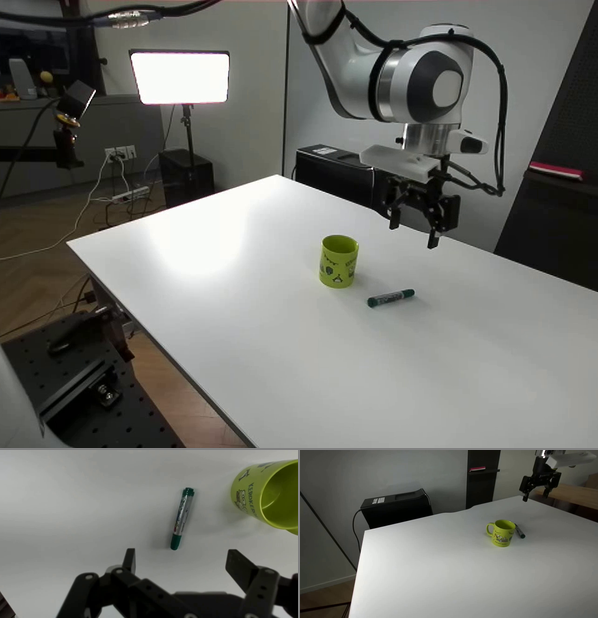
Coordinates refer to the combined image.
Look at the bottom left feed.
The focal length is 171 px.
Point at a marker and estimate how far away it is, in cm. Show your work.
Position in the image: (181, 517)
Edges: (174, 550), (189, 488)
Size in pixels = √((189 - 174)² + (550 - 488)²) = 64 px
Actual size ≈ 12.0 cm
Depth = focal length · actual size / size in pixels = 171 · 12.0 / 64 = 32.1 cm
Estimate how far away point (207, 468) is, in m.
0.294
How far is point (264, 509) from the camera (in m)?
0.304
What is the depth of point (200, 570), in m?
0.365
